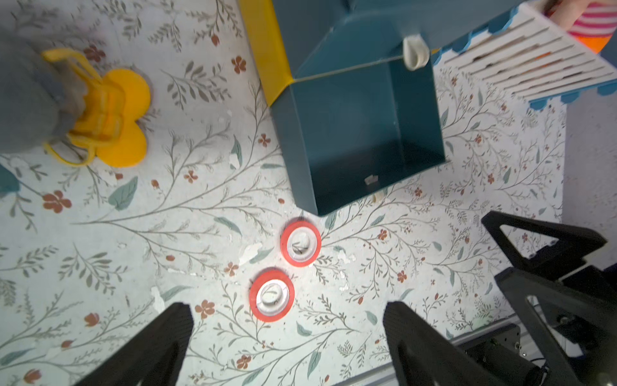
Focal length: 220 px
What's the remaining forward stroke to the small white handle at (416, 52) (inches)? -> 5.1 inches
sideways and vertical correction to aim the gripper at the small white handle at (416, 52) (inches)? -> 3.7 inches right, 4.0 inches up
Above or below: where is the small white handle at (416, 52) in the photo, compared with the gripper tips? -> above
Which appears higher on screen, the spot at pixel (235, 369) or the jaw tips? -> the jaw tips
